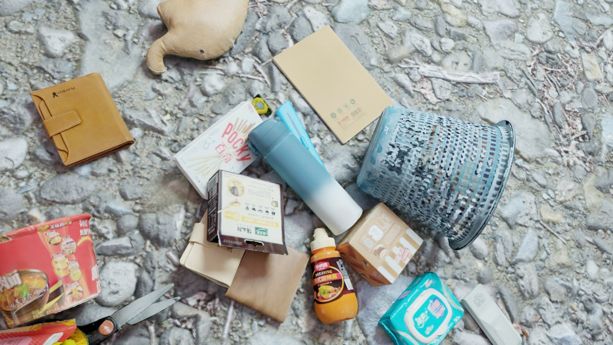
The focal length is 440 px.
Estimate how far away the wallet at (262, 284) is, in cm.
69.1
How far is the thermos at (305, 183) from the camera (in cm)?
71.5
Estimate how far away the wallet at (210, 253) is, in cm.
66.9
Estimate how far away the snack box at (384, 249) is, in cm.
72.4
